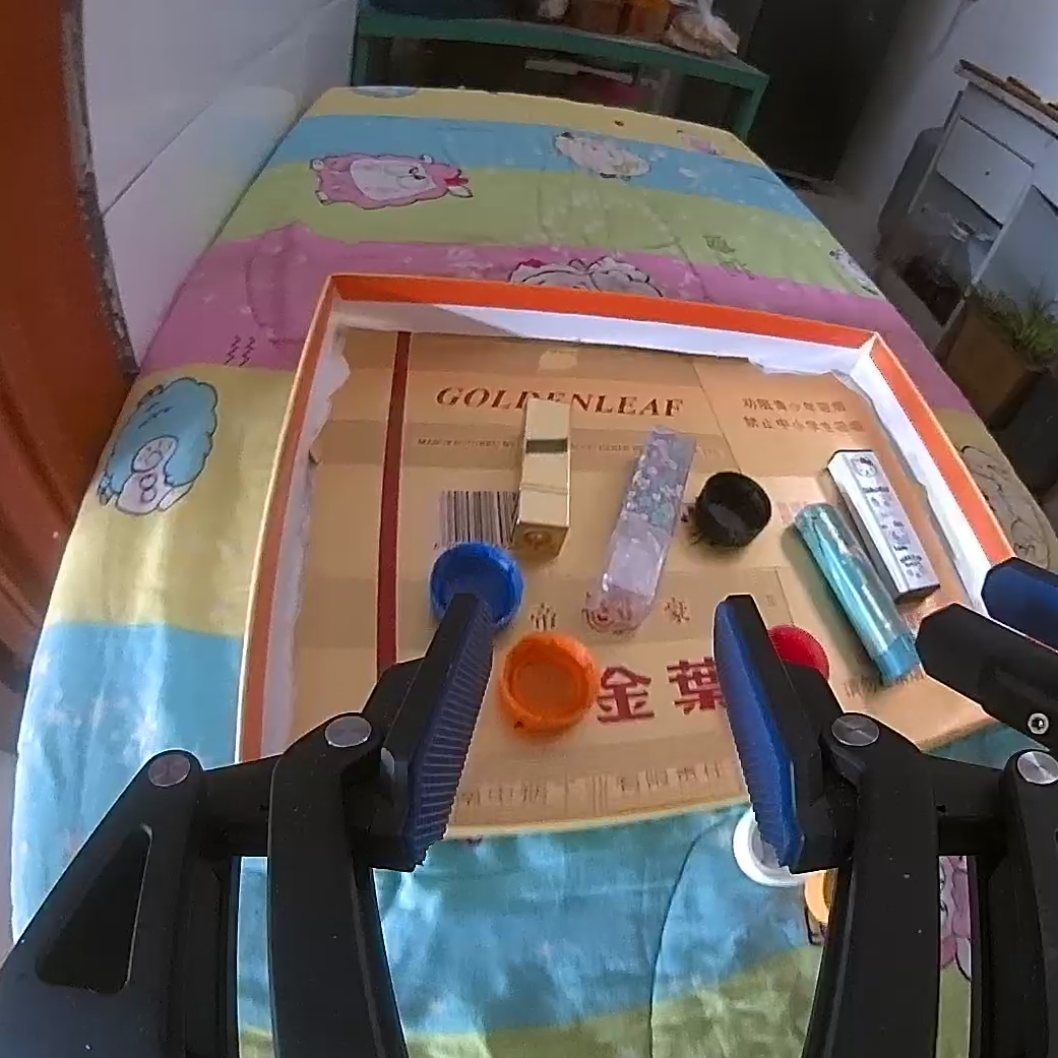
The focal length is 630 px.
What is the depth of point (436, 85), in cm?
160.3
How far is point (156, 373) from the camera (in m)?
0.239
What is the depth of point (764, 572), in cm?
24.2
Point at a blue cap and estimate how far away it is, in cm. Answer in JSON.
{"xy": [469, 569], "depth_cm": 20.2}
